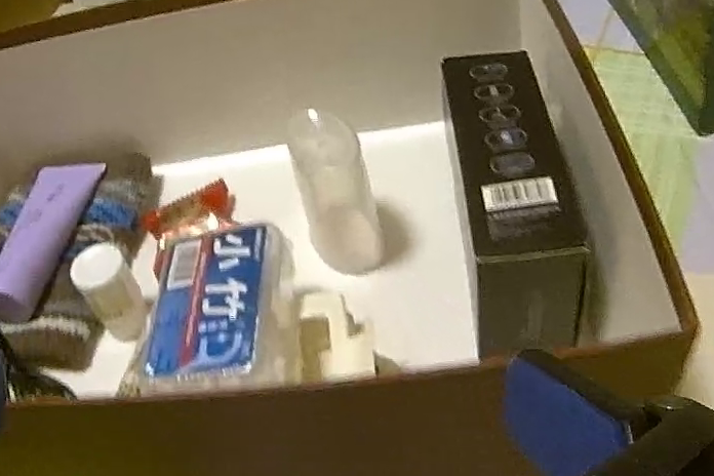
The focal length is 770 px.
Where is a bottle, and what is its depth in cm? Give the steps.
Location: (346, 232)
Edge pixels: (315, 109), (356, 273)
Apparent span = sqrt((356 - 315)^2 + (273 - 109)^2) = 169 px
Real span ≈ 8.4 cm
Distance = focal length * real span / apparent span = 770 * 8.4 / 169 = 38.3 cm
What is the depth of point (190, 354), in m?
0.30
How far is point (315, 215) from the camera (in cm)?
36.3
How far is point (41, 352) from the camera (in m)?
0.38
